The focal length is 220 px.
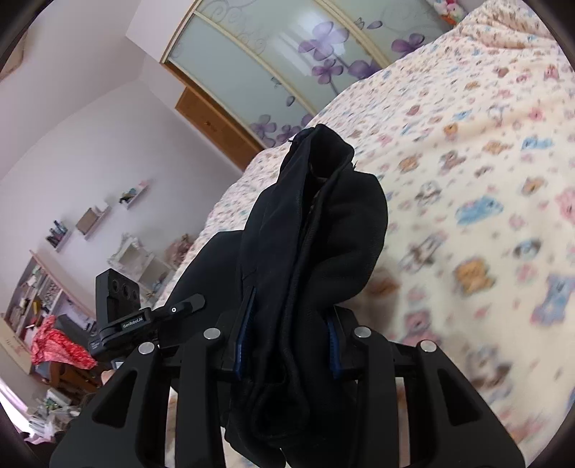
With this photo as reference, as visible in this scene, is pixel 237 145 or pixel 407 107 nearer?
pixel 407 107

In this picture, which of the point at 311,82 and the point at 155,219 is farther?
the point at 155,219

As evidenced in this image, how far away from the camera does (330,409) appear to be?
0.233ft

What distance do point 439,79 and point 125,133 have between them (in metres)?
3.356

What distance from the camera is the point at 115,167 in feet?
6.795

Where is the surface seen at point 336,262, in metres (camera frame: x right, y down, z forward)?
(0.022, 0.012, 0.097)

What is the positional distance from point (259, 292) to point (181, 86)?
3575 millimetres

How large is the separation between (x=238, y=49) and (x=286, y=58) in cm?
51.7

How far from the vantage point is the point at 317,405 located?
7.2 cm

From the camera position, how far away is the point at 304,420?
6.8 centimetres

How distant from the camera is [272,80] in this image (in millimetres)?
1765

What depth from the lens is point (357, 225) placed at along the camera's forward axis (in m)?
0.102

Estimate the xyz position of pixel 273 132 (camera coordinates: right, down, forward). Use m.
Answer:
(-0.148, -1.111, 2.233)

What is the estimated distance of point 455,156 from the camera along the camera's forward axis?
0.206 meters

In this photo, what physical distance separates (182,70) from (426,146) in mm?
2777

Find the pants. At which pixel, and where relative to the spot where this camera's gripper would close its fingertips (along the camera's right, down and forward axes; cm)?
[316,234], offset (1.2, -3.7, -2.7)

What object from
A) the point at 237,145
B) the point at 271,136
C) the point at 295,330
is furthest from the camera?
the point at 237,145

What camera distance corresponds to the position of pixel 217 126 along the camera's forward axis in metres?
2.900
